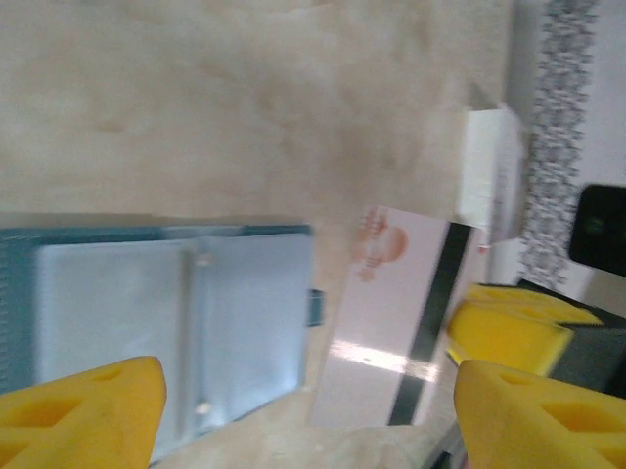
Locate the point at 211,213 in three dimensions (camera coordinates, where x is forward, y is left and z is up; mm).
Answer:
(184, 45, 12)

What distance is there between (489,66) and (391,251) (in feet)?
1.703

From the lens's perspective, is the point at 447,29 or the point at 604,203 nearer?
the point at 604,203

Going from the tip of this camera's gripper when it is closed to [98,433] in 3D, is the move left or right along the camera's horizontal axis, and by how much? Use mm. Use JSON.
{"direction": "left", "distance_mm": 37}

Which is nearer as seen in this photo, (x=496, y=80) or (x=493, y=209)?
(x=493, y=209)

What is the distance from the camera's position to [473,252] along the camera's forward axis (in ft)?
0.474

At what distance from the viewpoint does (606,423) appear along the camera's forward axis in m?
0.066

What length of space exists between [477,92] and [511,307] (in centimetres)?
43.3

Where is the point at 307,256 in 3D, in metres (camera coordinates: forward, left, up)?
(0.226, -0.001, -0.011)

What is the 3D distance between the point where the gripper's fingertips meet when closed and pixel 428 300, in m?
0.069

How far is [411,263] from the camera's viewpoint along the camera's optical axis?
0.140m

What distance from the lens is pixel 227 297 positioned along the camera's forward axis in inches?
7.14

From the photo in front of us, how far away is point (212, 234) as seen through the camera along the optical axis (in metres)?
0.179

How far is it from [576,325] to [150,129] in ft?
0.600

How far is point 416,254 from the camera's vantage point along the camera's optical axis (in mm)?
140

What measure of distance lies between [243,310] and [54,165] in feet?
0.331

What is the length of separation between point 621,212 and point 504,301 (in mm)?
76

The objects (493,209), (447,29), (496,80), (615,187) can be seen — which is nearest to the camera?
(615,187)

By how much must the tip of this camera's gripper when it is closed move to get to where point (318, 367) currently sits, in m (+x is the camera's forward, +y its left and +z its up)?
(0.177, -0.008, -0.057)

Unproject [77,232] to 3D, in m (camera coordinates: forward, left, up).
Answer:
(0.134, 0.081, 0.002)

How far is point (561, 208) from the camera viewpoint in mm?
637

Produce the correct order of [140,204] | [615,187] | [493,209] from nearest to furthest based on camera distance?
[140,204] → [615,187] → [493,209]

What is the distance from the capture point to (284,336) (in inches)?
8.41

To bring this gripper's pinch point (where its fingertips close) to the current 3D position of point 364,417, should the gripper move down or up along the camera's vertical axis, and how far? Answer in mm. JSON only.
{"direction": "down", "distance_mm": 35}

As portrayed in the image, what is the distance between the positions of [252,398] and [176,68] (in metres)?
0.163

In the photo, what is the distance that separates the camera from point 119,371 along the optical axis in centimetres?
8.1
